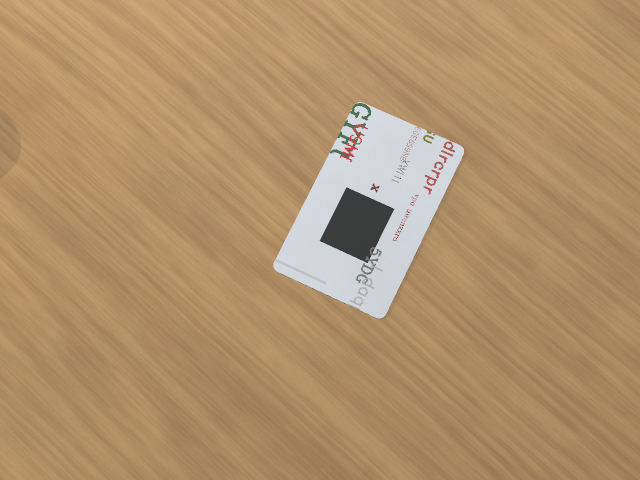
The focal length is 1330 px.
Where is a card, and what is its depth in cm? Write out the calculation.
Position in the image: (369, 210)
Endpoints: (326, 294), (410, 123)
Size in the image = √((410 - 326)² + (294 - 123)²) = 191 px
Real size ≈ 8.6 cm
Distance = focal length × real size / size in the image = 1330 × 8.6 / 191 = 59.9 cm
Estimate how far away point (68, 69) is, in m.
0.611
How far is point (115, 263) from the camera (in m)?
0.587
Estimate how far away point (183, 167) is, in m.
0.596
